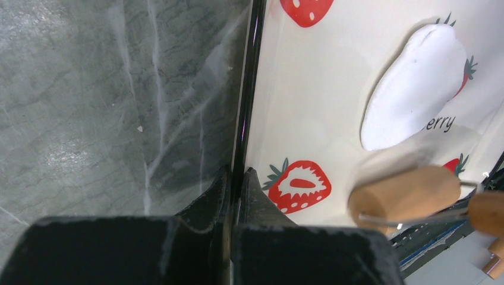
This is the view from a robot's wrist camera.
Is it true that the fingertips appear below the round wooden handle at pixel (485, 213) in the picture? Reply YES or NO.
NO
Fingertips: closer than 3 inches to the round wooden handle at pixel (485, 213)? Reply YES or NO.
NO
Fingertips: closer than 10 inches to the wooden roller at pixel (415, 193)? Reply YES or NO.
YES
